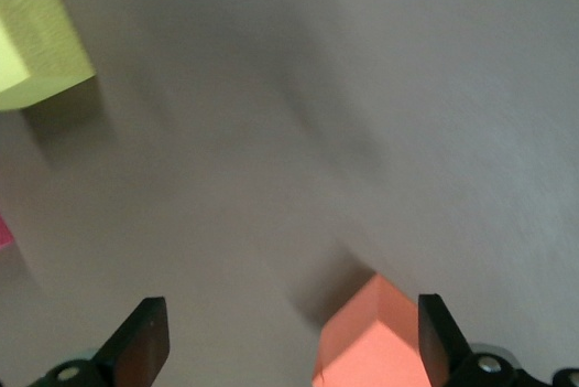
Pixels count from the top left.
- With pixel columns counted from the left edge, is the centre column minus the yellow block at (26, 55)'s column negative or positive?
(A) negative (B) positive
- (B) positive
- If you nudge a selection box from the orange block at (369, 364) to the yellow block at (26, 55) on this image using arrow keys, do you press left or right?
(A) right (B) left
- (B) left
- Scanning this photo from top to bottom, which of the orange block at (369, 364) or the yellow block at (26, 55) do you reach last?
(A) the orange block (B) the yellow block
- (A) the orange block
